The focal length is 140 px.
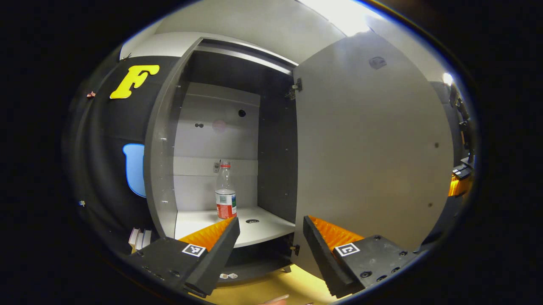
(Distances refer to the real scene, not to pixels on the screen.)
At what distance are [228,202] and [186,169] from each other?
0.227 m

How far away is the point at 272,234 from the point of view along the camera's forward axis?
307mm

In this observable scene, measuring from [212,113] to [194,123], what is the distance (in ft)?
0.279

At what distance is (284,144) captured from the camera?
43.6 centimetres

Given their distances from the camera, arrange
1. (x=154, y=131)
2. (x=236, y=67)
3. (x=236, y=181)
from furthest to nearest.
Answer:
(x=236, y=181)
(x=236, y=67)
(x=154, y=131)

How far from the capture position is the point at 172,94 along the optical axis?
0.229 meters

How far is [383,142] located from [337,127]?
11.2 centimetres

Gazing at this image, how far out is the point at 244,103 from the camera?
56.7cm

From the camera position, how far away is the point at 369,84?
195mm

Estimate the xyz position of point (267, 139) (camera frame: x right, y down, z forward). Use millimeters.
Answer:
(-13, -68, 535)

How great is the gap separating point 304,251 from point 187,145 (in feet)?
1.901

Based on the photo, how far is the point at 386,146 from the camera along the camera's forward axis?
0.181 metres

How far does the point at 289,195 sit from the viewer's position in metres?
0.399

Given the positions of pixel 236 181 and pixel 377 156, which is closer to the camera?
pixel 377 156

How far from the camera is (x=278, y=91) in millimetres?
482

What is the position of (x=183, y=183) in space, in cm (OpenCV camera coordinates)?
(-32.7, 12.4, 42.5)

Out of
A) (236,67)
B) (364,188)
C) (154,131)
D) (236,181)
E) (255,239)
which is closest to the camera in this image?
(154,131)

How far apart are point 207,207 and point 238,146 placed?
0.316 metres

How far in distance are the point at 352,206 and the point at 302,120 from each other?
28.0 cm

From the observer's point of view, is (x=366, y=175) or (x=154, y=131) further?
(x=366, y=175)

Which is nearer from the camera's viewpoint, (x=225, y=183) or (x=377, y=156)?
(x=377, y=156)

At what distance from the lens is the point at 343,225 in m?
0.230

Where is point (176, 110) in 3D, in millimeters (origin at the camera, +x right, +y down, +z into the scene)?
(-304, -162, 343)
